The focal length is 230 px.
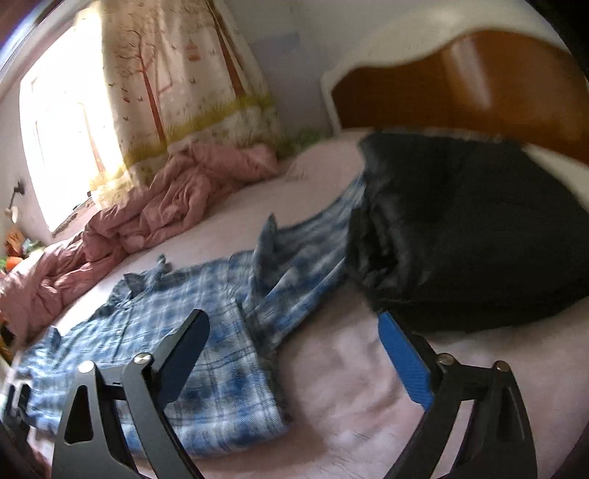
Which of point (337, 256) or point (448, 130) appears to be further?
point (448, 130)

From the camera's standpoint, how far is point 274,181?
82.1 cm

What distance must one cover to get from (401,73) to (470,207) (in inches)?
30.75

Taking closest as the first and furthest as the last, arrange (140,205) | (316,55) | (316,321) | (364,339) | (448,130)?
1. (364,339)
2. (316,321)
3. (448,130)
4. (140,205)
5. (316,55)

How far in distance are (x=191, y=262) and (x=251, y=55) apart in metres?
1.137

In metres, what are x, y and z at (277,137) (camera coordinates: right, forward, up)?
(-0.080, 1.082, 0.573)

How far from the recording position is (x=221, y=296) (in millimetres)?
315

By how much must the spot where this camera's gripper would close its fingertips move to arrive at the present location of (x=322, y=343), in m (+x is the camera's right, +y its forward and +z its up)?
(0.027, 0.070, -0.054)

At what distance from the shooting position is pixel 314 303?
9.22 inches

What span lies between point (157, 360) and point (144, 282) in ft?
1.588

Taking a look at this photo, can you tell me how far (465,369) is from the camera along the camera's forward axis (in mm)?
53

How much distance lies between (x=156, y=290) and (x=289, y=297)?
31.8cm

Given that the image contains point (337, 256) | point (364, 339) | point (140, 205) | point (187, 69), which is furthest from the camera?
point (187, 69)

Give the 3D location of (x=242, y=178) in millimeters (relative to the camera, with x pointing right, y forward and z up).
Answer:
(-199, 855, 274)

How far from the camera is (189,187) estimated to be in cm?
67.8

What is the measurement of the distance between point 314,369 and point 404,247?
127mm

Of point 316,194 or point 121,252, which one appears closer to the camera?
point 316,194

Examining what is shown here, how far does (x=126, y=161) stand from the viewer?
910mm

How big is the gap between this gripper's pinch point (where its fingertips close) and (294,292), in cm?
13.4

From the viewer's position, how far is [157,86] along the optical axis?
2.781 feet

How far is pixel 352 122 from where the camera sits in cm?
102.2

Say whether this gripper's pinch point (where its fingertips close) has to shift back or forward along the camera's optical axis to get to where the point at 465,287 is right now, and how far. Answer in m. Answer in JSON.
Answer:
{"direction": "back", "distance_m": 0.020}

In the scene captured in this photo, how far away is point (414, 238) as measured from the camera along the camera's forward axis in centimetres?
13.6

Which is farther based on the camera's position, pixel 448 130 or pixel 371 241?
pixel 448 130

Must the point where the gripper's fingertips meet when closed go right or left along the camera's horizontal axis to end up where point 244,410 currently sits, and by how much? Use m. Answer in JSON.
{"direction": "left", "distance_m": 0.038}

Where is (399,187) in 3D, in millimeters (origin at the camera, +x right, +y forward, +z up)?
(82, 157, 47)

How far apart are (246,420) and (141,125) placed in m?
1.412
